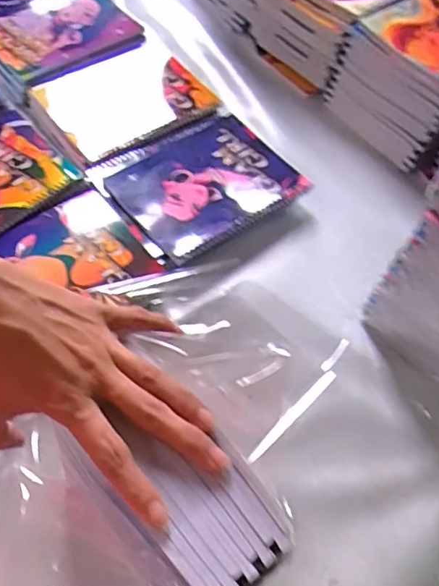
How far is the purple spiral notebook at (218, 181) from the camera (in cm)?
62.0
